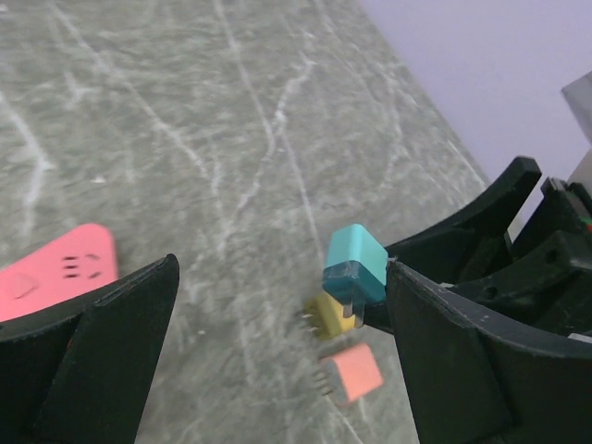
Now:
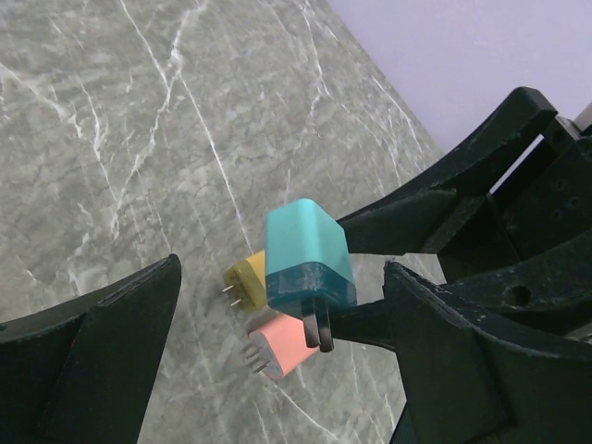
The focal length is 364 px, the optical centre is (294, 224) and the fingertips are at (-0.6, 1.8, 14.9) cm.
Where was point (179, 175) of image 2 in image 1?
[275, 214]
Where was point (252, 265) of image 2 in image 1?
[328, 298]
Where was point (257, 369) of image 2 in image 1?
[324, 393]
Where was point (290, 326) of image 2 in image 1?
[359, 357]
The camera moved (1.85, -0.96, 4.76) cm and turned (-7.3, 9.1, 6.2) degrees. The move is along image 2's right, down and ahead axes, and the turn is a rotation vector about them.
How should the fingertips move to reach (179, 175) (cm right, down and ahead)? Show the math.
In image 1: (275, 214)
Lens distortion: small
Without the rotation = (275, 214) rotated by (7.3, -9.1, -6.2) degrees = (212, 172)
Parallax in x = 212 − 179 = 33 px
Pixels from centre = 212 − 294 = -82 px
Depth = (focal length × move right − pixels from centre × move ahead) / parallax = (364 × 1.85 − (-82) × 4.76) / 33 = (673.4 − (-390.32)) / 33 = 1063.72 / 33 = 32.2 cm
Right of the camera = (x − centre x) × depth / focal length = (179 − 294) × 32.2 / 364 = -10.2 cm
Down from the camera = (y − centre y) × depth / focal length = (175 − 224) × 32.2 / 364 = -4.3 cm
Offset = (right, down, depth) − fingertips = (-10.2, -4.3, 32.2) − (-0.6, 1.8, 14.9) = (-9.6, -6.1, 17.3) cm
Would closing now pinch that exact spot? no
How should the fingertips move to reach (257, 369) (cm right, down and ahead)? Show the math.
In image 1: (324, 393)
Lens distortion: small
Without the rotation = (324, 393) rotated by (7.3, -9.1, -6.2) degrees = (281, 338)
Parallax in y = 338 − 369 = -31 px
Pixels from centre = 338 − 224 = 114 px
Depth = (focal length × move down − pixels from centre × move ahead) / parallax = (364 × (-0.96) − 114 × 4.76) / (-31) = (-349.44 − 542.64) / (-31) = -892.08 / (-31) = 28.8 cm
Right of the camera = (x − centre x) × depth / focal length = (257 − 294) × 28.8 / 364 = -2.9 cm
Down from the camera = (y − centre y) × depth / focal length = (369 − 224) × 28.8 / 364 = 11.5 cm
Offset = (right, down, depth) − fingertips = (-2.9, 11.5, 28.8) − (-0.6, 1.8, 14.9) = (-2.3, 9.7, 13.9) cm
Would closing now pinch that exact spot? no
